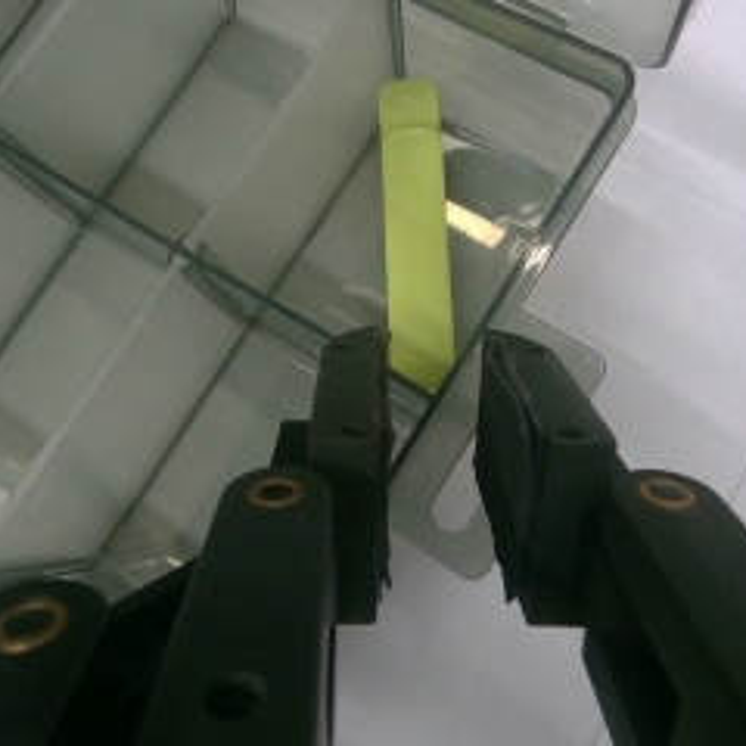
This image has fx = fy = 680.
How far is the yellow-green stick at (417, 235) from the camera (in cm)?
13.8
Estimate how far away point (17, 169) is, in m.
0.13
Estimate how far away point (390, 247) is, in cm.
13.9
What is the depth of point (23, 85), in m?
0.12
